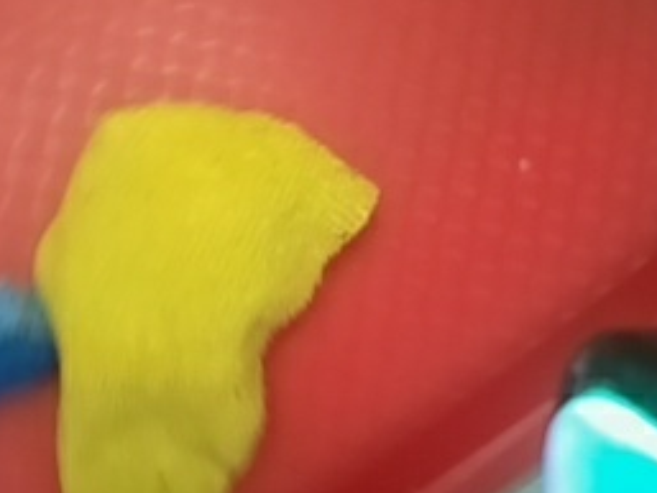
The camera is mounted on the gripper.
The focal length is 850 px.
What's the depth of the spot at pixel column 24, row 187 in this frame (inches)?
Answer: roughly 8.0 inches
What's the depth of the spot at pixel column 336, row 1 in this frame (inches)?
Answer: roughly 8.4 inches
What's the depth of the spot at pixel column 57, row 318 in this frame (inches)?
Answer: roughly 7.1 inches
